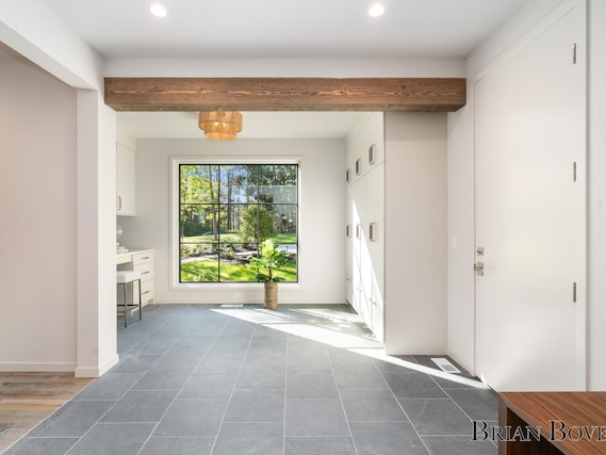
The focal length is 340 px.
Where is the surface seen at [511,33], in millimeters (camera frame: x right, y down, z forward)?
(1487, -1384, 2490)

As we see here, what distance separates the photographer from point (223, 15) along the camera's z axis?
2427 millimetres

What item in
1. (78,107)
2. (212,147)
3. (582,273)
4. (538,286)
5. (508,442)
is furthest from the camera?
(212,147)

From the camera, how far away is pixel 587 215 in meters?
1.85

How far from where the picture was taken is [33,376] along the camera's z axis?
2.92 meters

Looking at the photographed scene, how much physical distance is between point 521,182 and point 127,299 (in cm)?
497

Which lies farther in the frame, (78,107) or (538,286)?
(78,107)

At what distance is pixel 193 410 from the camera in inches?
94.0

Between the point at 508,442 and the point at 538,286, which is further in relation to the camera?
the point at 538,286

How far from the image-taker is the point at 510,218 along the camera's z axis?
8.16ft

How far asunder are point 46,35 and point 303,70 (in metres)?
1.93

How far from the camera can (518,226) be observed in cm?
241

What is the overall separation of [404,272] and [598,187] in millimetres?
1843

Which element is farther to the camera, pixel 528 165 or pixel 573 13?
pixel 528 165

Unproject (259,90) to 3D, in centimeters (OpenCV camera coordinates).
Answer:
(-39, -123, 305)

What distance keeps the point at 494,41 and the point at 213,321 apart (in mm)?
4337

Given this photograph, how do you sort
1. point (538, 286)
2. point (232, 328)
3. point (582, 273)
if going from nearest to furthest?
point (582, 273), point (538, 286), point (232, 328)

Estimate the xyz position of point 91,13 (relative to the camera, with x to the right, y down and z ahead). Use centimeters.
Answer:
(-151, -152, 238)

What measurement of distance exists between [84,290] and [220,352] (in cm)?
142

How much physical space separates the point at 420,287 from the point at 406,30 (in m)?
2.28

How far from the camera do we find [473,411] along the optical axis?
7.97 ft

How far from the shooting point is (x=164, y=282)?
5724 millimetres

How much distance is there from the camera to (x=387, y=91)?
10.2 ft
